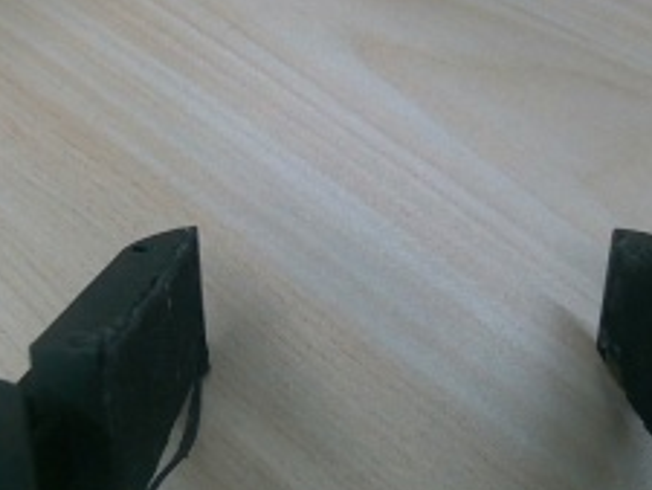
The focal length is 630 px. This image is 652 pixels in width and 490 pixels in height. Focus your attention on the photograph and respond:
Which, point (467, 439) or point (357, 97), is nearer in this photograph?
point (467, 439)

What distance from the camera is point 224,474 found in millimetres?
99

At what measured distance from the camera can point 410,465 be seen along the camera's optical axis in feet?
0.322

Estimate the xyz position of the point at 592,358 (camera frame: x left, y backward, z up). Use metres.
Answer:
(-0.045, -0.105, -0.019)

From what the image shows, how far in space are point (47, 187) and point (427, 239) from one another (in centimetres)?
7.5

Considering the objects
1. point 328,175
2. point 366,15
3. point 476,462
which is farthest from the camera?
point 366,15

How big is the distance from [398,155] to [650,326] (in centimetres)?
6.2

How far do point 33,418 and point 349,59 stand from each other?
0.335ft

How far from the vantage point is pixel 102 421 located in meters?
0.063

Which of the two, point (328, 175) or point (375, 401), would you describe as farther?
point (328, 175)

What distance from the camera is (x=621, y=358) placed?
0.097 metres

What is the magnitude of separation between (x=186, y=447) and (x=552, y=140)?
0.091 metres

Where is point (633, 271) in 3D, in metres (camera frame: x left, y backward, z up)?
(-0.041, -0.083, -0.003)

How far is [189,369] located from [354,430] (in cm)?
3.0

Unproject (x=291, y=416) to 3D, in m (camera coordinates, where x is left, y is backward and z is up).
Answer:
(0.005, -0.102, -0.027)

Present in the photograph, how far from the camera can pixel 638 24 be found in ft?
0.468

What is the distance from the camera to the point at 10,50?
14.4cm

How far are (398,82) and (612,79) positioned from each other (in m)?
0.047

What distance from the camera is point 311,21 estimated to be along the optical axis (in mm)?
146

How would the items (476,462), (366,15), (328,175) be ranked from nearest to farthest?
(476,462) → (328,175) → (366,15)

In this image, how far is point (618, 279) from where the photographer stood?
0.284 feet

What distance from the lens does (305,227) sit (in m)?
0.119

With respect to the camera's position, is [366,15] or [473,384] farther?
[366,15]
